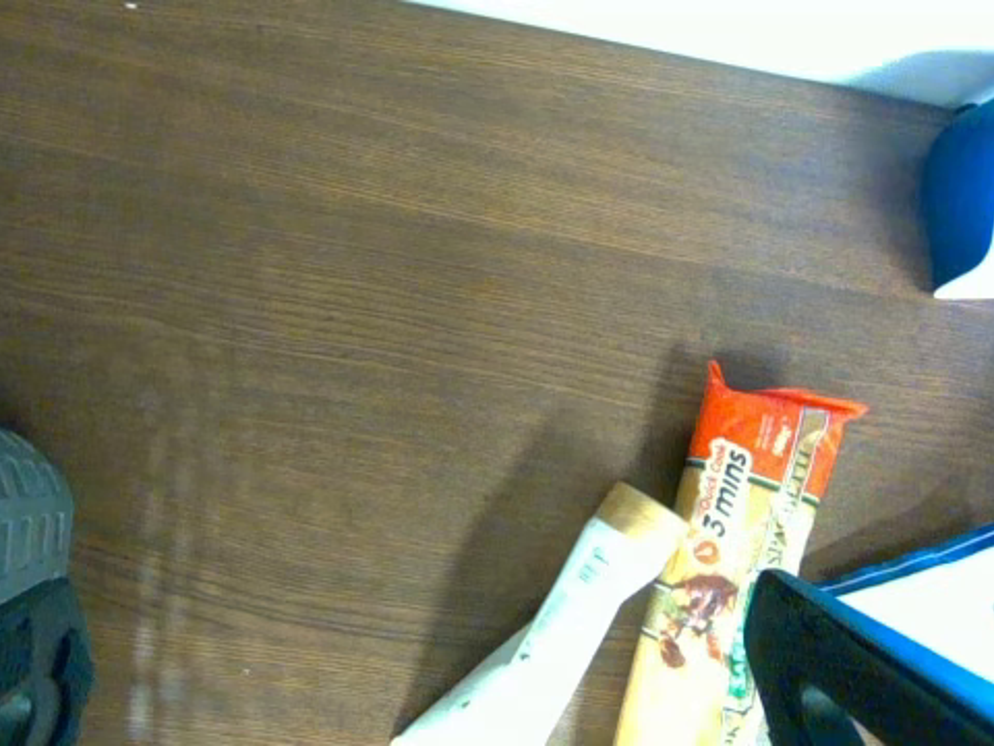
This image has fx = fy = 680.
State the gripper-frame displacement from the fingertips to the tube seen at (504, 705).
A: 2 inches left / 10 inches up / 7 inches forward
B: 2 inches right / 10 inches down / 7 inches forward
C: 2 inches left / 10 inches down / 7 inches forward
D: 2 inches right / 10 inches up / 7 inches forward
B
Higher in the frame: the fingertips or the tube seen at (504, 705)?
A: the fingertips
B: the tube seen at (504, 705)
A
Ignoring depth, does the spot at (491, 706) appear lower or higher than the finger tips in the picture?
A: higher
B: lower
B
